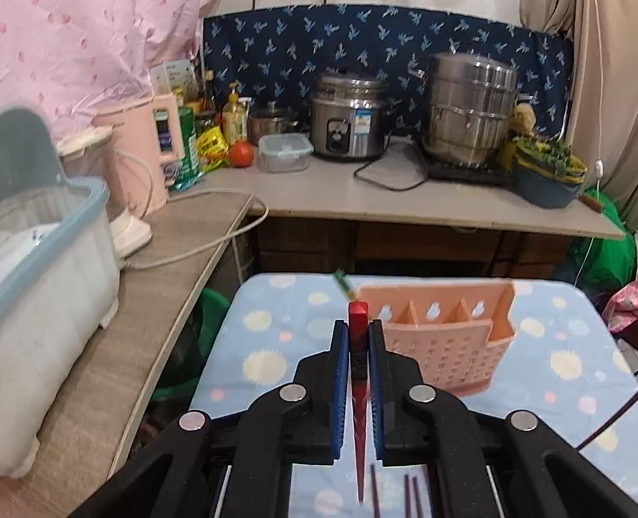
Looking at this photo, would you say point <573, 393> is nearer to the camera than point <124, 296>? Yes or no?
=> Yes
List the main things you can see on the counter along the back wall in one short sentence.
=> There is a tall metal steamer pot, an electric cooker, a clear lidded container, a round red item, some bottles and a blue pot with a plant.
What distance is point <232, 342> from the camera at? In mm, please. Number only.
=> 473
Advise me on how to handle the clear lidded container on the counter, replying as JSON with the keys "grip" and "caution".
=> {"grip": "Hold it gently by opposite sides and keep it level", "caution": "Avoid squeezing hard, as the lid could pop off"}
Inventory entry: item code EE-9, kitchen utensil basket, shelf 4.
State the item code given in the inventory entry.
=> EE-9
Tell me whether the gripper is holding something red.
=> Yes, a red object is held between the gripper's jaws.
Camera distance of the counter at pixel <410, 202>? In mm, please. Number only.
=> 763
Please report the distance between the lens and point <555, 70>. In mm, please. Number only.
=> 845
